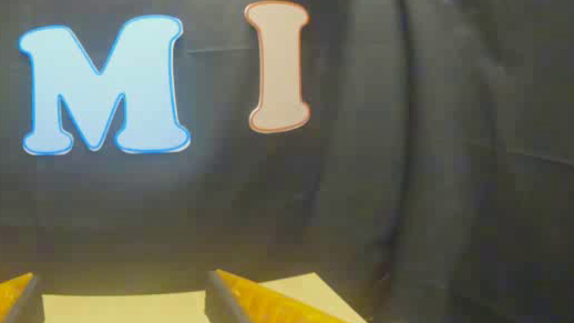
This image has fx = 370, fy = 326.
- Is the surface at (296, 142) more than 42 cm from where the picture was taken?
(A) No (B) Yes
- B
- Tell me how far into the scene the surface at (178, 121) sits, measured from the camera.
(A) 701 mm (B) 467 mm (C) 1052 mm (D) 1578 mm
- A
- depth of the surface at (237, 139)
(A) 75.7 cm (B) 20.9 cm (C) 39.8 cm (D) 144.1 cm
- A
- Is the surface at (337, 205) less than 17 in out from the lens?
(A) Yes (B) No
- B
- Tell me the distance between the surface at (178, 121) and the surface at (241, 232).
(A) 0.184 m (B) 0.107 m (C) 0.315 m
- C
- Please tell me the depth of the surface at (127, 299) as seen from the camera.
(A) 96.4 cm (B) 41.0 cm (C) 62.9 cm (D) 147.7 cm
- C
